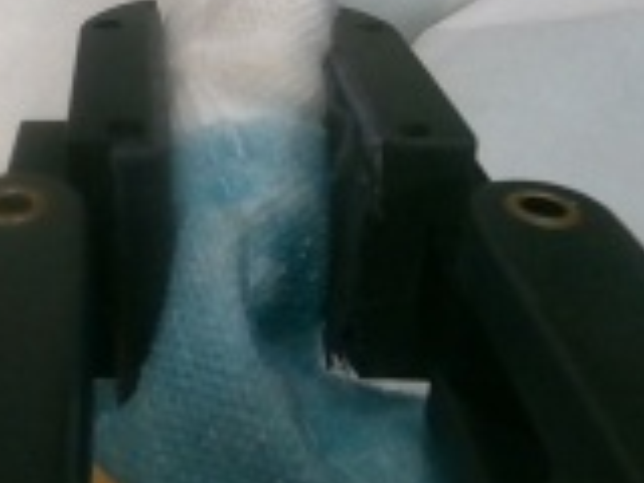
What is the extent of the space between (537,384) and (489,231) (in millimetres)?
16

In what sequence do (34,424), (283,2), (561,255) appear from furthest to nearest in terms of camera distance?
(283,2), (561,255), (34,424)

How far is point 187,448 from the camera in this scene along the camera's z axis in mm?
89

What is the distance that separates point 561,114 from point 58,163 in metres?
0.139

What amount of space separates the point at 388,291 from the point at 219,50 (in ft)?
0.120

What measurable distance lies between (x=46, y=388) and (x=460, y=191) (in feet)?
0.153

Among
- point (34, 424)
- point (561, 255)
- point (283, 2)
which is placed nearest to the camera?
point (34, 424)

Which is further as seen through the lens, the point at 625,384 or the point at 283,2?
the point at 283,2

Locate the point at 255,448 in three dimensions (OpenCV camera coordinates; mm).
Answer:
(-7, 20, 87)

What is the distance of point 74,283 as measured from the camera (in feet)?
0.227

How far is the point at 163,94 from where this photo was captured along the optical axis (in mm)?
97

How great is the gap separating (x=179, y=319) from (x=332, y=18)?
45 mm

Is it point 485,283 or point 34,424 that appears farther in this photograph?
point 485,283

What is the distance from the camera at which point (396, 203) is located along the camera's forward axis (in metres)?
0.088

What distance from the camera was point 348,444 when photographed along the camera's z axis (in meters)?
0.091

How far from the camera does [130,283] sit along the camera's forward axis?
0.283ft

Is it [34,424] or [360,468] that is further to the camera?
[360,468]

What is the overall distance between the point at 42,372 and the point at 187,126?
0.045 m

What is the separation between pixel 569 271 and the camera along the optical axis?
7.7 centimetres

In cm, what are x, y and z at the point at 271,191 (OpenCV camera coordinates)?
(-0.6, -0.5, 9.5)

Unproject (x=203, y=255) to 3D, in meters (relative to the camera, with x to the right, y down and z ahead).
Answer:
(-0.012, 0.001, 0.090)

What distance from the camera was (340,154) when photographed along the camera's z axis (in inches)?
3.81

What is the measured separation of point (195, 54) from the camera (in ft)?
0.348
